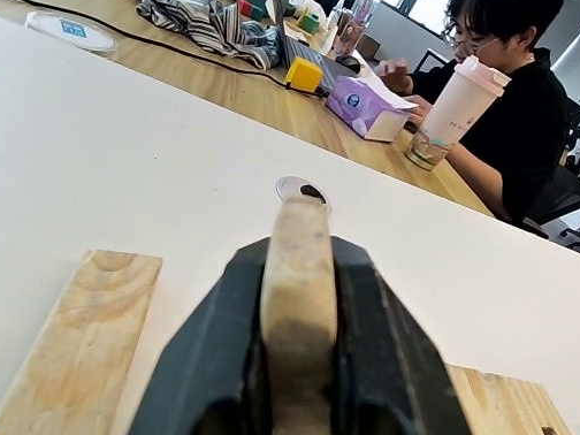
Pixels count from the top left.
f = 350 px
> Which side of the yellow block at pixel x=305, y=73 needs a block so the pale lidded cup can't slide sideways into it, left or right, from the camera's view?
right
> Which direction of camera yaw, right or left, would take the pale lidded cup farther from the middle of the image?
left
